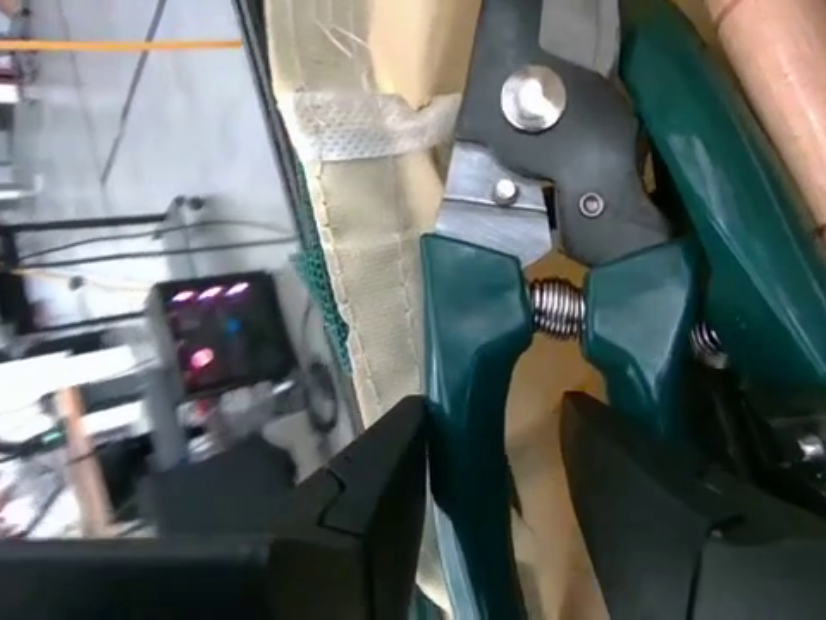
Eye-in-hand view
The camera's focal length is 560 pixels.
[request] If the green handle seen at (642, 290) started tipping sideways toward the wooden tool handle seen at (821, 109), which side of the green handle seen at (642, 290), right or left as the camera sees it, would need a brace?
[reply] right
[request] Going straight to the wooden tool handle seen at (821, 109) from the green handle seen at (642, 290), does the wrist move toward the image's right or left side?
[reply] right
